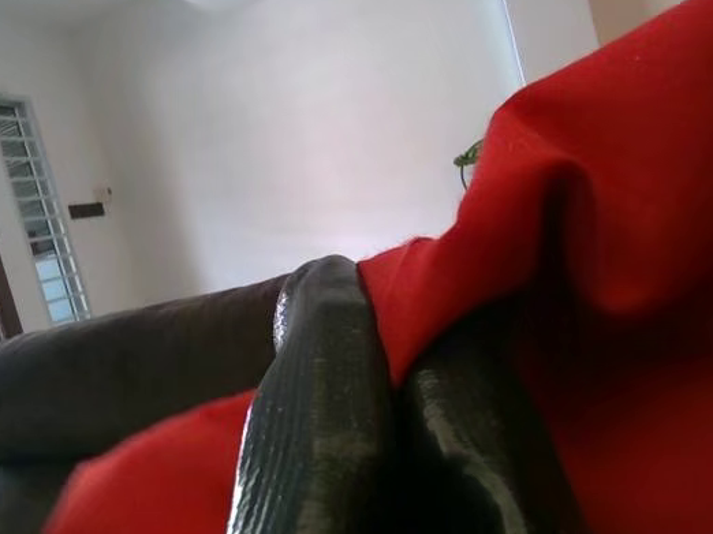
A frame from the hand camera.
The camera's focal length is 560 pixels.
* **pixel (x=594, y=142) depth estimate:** 2.9 inches.
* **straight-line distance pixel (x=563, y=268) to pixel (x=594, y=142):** 0.7 inches.
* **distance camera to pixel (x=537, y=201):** 2.7 inches.
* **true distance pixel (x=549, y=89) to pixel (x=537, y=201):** 0.9 inches.
